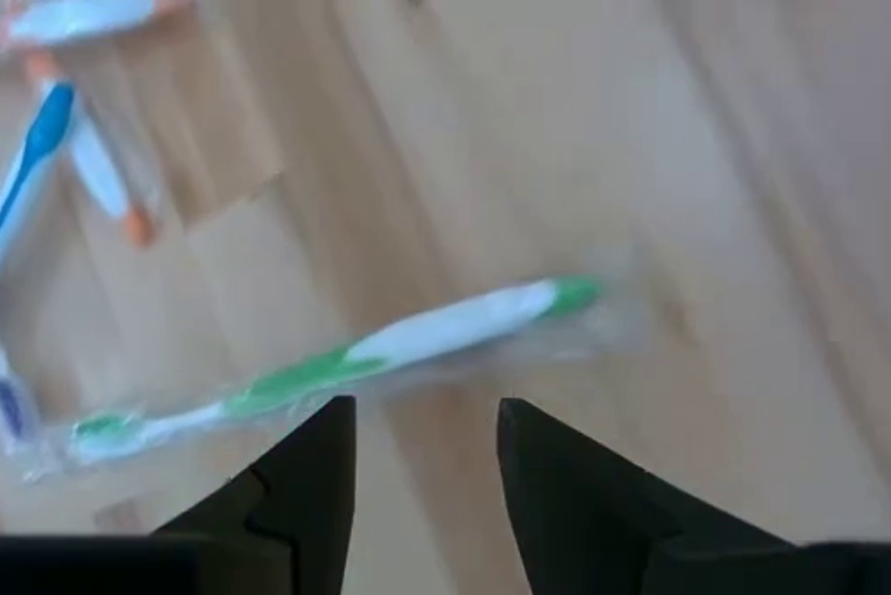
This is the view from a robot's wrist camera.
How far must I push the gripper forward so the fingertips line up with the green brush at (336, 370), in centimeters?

6.1 cm.

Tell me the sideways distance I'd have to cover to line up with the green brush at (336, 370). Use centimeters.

2.2 cm left.

